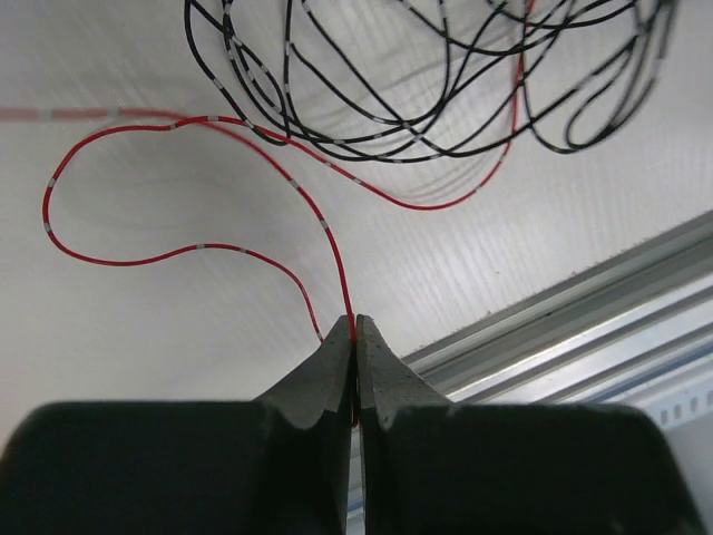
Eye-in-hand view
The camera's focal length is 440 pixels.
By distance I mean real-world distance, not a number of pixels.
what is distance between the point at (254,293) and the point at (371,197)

about 0.064 m

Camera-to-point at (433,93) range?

about 0.148 m

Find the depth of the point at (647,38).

about 0.146 m

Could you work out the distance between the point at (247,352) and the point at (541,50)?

about 0.170 m

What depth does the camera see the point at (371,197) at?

about 0.168 m

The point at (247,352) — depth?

about 0.203 m

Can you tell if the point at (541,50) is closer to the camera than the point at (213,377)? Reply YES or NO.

YES

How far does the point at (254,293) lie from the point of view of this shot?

about 0.186 m

